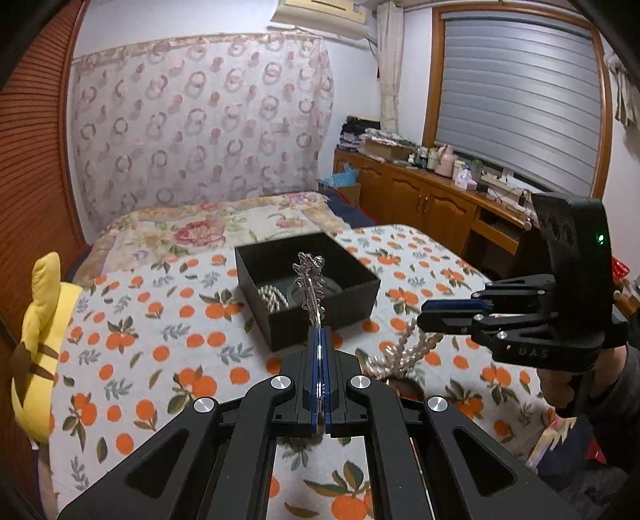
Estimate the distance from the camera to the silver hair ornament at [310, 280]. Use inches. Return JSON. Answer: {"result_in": 5.7}
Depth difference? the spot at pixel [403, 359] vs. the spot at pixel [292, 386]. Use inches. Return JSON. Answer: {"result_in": 5.1}
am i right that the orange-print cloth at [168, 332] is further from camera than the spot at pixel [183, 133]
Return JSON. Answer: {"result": false}
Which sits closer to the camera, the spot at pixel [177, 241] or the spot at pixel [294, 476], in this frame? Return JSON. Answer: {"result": "spot at pixel [294, 476]"}
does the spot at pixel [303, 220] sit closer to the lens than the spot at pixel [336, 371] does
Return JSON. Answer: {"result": false}
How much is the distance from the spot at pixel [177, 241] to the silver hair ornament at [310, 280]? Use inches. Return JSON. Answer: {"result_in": 40.7}
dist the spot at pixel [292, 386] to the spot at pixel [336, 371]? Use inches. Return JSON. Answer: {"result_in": 0.8}
